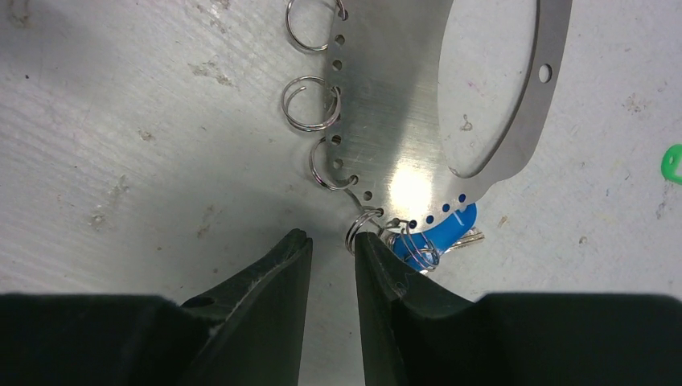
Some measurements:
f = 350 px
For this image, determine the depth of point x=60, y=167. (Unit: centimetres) Looks like 12.2 centimetres.
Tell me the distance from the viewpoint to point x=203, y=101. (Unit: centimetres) Maybe 13.0 centimetres.
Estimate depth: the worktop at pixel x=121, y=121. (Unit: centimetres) It's about 12.4 centimetres away.
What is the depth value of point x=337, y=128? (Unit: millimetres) 147 millimetres from the camera.
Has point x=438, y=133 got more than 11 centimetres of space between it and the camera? Yes
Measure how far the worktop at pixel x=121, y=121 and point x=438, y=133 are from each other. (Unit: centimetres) roughly 12.9 centimetres
